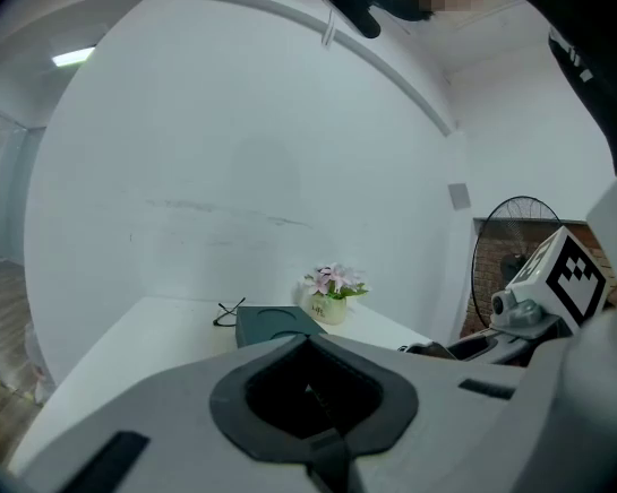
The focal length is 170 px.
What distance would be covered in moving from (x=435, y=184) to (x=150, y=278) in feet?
5.154

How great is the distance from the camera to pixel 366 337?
0.445 metres

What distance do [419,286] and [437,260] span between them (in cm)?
29.0

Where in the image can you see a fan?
(517, 235)

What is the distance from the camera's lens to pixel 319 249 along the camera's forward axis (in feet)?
2.053

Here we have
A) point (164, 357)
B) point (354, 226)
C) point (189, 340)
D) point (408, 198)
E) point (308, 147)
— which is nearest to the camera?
point (164, 357)

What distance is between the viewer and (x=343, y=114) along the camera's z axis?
0.631 m

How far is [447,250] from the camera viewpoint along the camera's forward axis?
1.169 m

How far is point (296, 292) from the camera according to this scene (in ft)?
1.957

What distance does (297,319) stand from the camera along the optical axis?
1.100 feet

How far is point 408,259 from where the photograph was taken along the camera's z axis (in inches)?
35.22

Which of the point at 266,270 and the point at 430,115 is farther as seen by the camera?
the point at 430,115

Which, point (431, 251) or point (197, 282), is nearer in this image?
point (197, 282)

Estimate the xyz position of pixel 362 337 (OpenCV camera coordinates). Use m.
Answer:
(0.157, 0.261, 0.444)

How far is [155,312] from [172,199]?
31.2 centimetres

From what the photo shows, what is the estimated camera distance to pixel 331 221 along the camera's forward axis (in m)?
0.638

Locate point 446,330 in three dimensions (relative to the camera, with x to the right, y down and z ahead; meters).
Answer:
(1.482, 0.888, 1.428)

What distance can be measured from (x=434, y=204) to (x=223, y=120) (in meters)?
1.257
